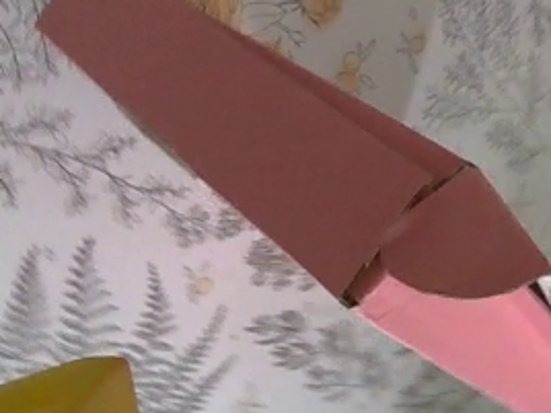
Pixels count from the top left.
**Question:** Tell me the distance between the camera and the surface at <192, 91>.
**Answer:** 18.0 centimetres

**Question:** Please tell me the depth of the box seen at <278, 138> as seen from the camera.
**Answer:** 16.2 centimetres

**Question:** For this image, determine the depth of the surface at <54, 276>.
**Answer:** 30.5 centimetres

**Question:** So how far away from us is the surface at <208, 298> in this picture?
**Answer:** 34.7 centimetres

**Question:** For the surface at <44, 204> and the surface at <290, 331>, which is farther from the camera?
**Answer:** the surface at <290, 331>

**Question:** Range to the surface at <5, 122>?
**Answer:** 27.1 centimetres

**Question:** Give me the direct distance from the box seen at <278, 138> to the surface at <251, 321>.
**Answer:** 21.3 centimetres

